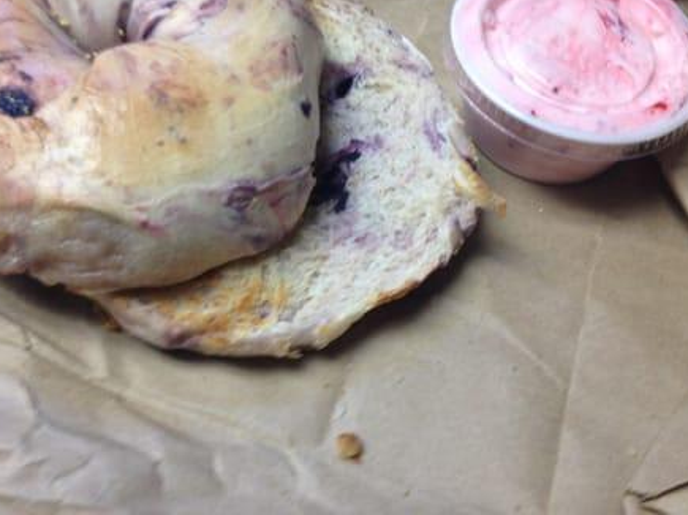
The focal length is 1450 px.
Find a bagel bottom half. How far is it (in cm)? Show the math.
Location: (348, 212)
Endpoints: (219, 354), (440, 89)
Apparent span = √((440 - 219)² + (354 - 89)²) = 345 px
Real span ≈ 9.1 cm
Depth = focal length × real span / apparent span = 1450 × 9.1 / 345 = 38.2 cm
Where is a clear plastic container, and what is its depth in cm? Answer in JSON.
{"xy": [541, 133], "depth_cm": 39.4}
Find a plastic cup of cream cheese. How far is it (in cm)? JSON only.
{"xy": [571, 67], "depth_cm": 40.1}
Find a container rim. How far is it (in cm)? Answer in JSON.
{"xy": [570, 131], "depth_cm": 39.2}
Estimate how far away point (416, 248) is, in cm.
37.8
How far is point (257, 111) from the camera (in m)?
0.342
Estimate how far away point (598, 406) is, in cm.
38.0
